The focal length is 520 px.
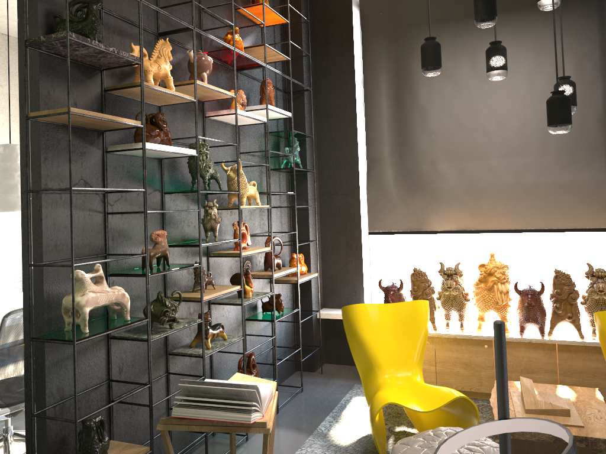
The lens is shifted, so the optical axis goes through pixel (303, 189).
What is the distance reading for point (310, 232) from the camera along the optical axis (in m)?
5.11

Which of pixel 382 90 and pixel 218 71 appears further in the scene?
pixel 382 90

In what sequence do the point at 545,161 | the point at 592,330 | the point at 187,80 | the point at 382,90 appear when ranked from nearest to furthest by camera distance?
the point at 187,80, the point at 592,330, the point at 545,161, the point at 382,90

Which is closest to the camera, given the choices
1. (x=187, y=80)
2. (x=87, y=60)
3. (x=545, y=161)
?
(x=87, y=60)

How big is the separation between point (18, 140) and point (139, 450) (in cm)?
165

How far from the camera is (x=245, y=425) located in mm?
2507

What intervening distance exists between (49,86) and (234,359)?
2442mm

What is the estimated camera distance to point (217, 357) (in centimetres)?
380

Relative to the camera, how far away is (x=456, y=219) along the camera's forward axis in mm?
4854

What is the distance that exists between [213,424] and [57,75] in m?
1.87

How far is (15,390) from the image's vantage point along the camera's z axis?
93.1 inches

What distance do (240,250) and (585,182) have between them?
2.99m

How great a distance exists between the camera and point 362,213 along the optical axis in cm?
526

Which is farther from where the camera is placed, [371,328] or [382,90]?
[382,90]

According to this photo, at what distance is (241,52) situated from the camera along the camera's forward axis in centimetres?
379

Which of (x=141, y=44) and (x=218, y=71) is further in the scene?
(x=218, y=71)

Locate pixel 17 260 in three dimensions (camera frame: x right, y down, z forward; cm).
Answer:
(-131, 33, 241)

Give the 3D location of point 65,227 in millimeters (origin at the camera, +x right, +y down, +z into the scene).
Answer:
(-1173, 192, 2590)

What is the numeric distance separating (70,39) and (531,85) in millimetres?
3833

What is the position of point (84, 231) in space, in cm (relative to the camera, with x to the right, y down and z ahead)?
(-113, 22, 270)

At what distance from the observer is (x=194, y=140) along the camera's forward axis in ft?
12.0

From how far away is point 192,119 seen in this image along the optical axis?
3647mm

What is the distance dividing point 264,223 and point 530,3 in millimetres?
3064
